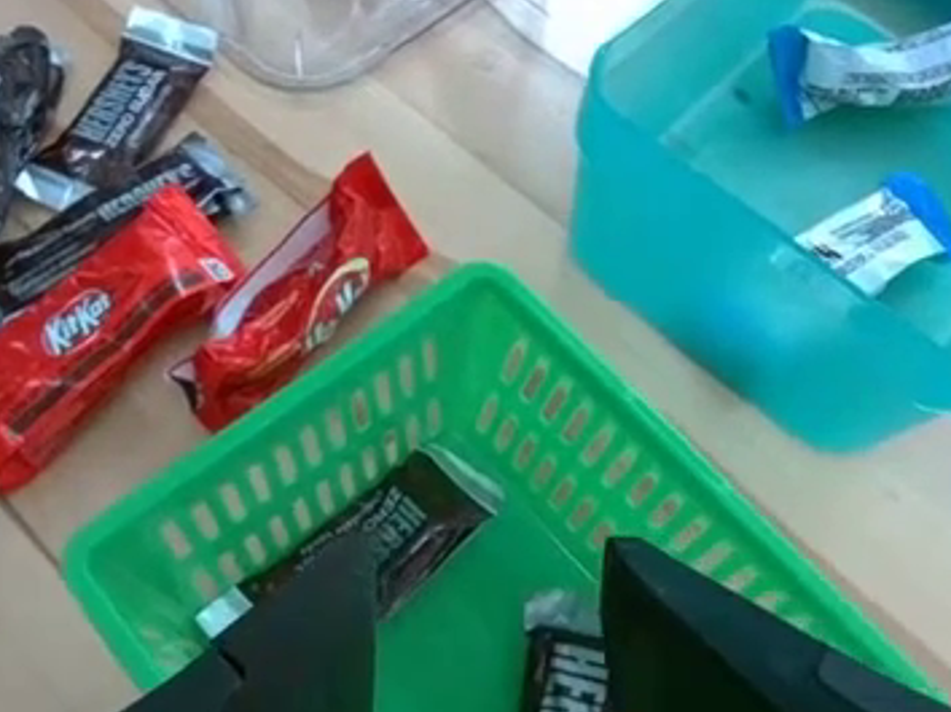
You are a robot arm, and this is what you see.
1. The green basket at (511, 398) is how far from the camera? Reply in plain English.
The distance between the lens and the green basket at (511, 398) is 8.5 in.
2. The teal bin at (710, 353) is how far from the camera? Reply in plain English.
The distance between the lens and the teal bin at (710, 353) is 9.8 in.
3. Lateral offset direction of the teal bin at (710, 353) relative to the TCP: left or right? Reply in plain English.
To center on the teal bin at (710, 353), the arm must translate right.
